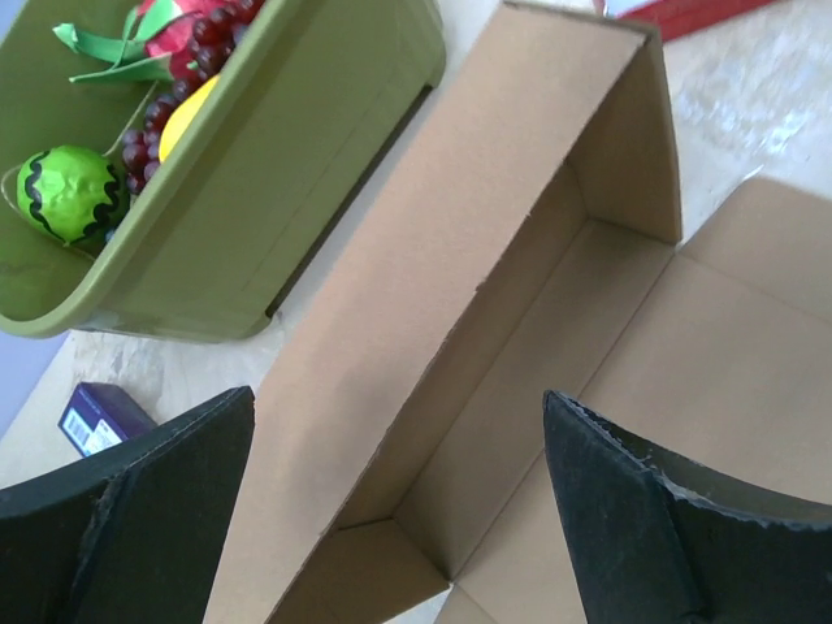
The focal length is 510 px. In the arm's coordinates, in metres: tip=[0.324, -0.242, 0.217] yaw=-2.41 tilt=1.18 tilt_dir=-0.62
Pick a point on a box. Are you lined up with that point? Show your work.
Box: at (434, 354)
Spot straight below the gripper: (416, 404)
Offset right in the image ≈ 0.006 m
Offset up in the image ≈ 0.015 m
Image right, in the arm's axes = (cos(yaw), sin(yaw)) = (cos(-2.41), sin(-2.41)) = (-0.744, -0.668)
Image up, in the arm's axes = (-sin(yaw), cos(yaw)) = (0.668, -0.744)
Move = offset right * image right + offset up * image up = 0.006 * (-0.744, -0.668) + 0.015 * (0.668, -0.744) = (0.006, -0.015) m
Target = tip + move = (0.324, -0.242) + (0.006, -0.015) = (0.330, -0.257) m
Length of the move = sqrt(0.006^2 + (-0.015)^2) = 0.016 m
Lined up (within 0.02 m)? 0.016 < 0.02, so yes
